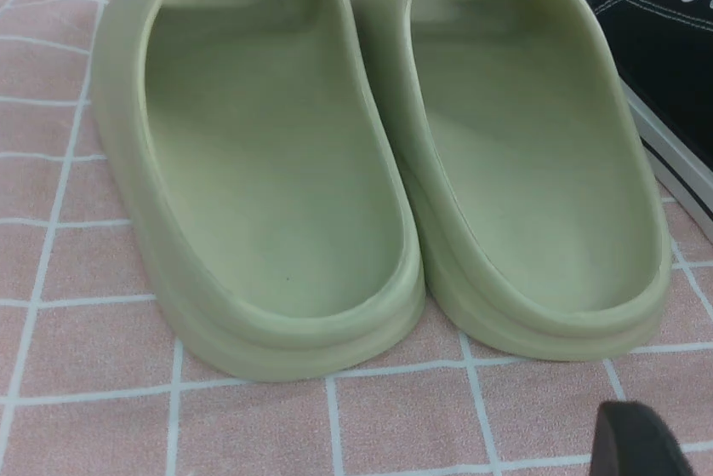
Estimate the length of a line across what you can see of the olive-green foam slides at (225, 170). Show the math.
Real size ≈ 9.8 cm
Edges: (122, 200), (382, 126)
Apparent size = √((382 − 122)² + (200 − 126)²) = 270 px
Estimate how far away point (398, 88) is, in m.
0.297
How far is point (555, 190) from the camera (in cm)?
33.2
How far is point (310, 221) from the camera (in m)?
0.305
